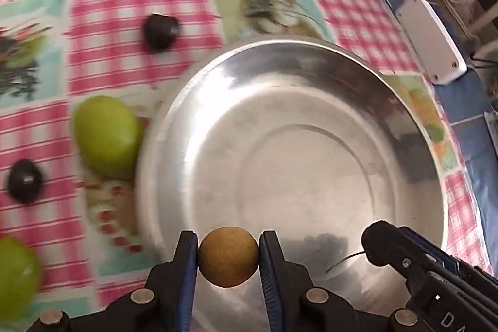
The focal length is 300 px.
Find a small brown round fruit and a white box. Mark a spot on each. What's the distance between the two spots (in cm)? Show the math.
Small brown round fruit: at (228, 255), depth ≈ 10.6 cm
White box: at (430, 43), depth ≈ 28.2 cm
Difference across the image ≈ 31.1 cm
Depth difference = 28.2 - 10.6 = 17.6 cm
Distance = √(difference across the image² + depth difference²) = √(31.1² + 17.6²) = 35.7 cm
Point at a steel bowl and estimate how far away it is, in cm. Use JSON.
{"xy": [411, 121], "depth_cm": 21.6}
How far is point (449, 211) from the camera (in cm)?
23.6
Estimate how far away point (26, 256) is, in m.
0.127
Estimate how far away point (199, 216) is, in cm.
18.1
